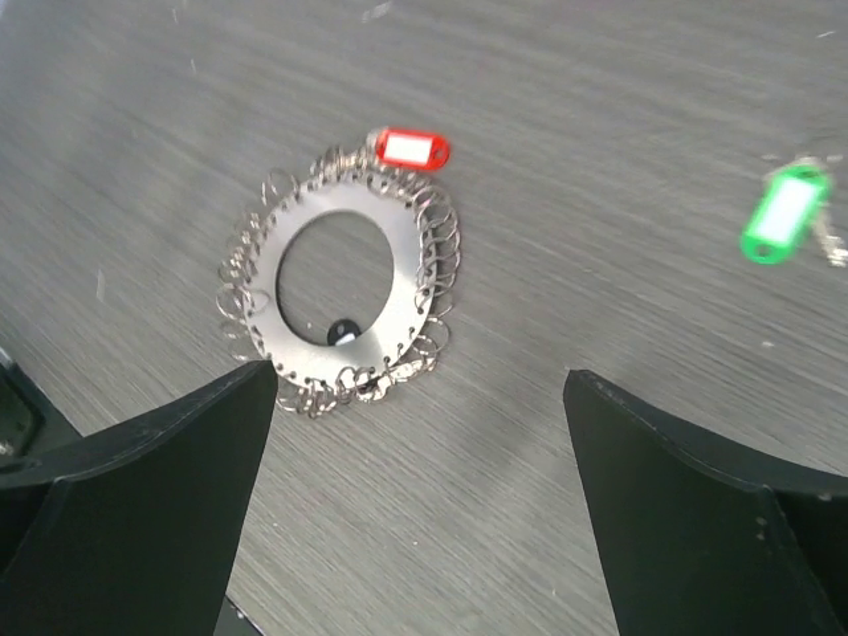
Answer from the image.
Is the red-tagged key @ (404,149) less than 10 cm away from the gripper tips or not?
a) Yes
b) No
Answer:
b
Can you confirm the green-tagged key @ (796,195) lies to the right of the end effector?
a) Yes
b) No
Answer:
a
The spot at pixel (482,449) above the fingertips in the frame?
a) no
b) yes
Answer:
a
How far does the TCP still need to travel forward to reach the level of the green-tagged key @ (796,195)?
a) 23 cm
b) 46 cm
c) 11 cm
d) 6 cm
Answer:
c
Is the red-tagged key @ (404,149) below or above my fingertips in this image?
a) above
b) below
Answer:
a
